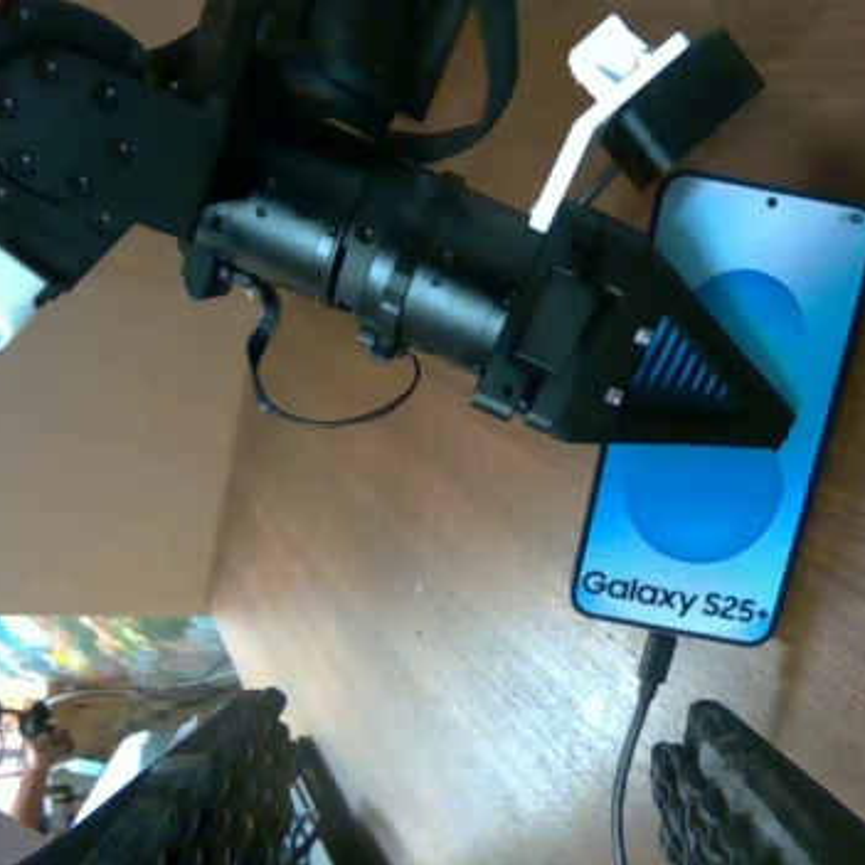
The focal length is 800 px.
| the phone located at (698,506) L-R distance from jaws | right by 74 mm |
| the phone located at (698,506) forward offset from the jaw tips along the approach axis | 177 mm |
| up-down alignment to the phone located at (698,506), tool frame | down by 68 mm |
